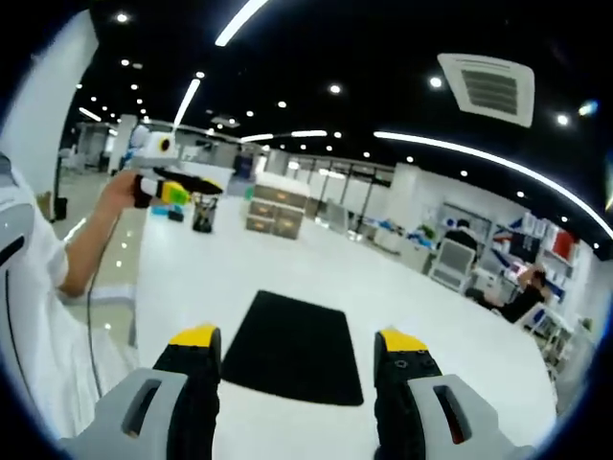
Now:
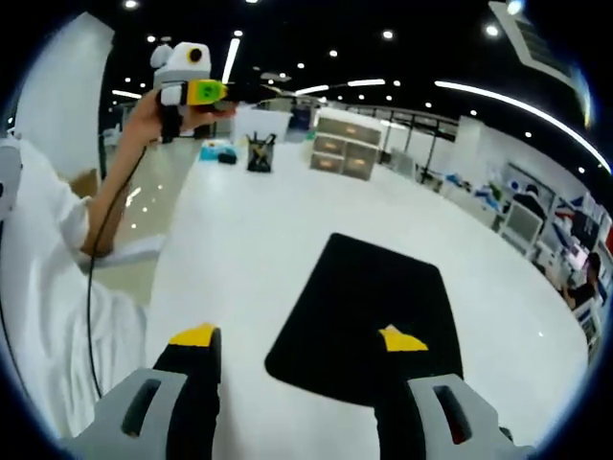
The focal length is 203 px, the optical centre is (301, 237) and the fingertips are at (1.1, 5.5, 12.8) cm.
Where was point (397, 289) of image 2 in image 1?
[308, 331]
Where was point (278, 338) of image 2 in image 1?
[226, 356]
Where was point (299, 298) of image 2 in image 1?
[236, 336]
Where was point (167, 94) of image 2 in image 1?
[146, 184]
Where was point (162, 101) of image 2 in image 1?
[141, 187]
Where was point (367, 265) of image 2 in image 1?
[284, 315]
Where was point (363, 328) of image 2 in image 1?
[293, 352]
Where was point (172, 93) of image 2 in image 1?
[150, 185]
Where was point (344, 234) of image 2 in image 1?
[268, 291]
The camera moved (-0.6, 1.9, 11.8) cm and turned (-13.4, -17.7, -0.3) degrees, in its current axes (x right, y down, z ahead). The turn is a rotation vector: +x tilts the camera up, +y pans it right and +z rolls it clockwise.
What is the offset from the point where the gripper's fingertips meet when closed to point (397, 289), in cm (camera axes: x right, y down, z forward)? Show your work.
Match in image 1: (308, 331)
Lens distortion: too large to triangulate
Depth by eye ≈ 23.7 cm
Right of the camera ≈ 12.5 cm
Down from the camera ≈ 6.8 cm
Offset = (right, down, depth) - fingertips = (12.5, 6.8, 23.7) - (1.1, 5.5, 12.8) = (11.4, 1.3, 10.9) cm
Between the fingers? no
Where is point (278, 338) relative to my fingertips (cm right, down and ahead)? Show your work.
Match in image 1: (226, 356)
Lens distortion: too large to triangulate
Depth by eye ≈ 16.1 cm
Right of the camera ≈ -2.1 cm
Down from the camera ≈ 8.9 cm
Offset = (right, down, depth) - fingertips = (-2.1, 8.9, 16.1) - (1.1, 5.5, 12.8) = (-3.2, 3.4, 3.3) cm
Between the fingers? no
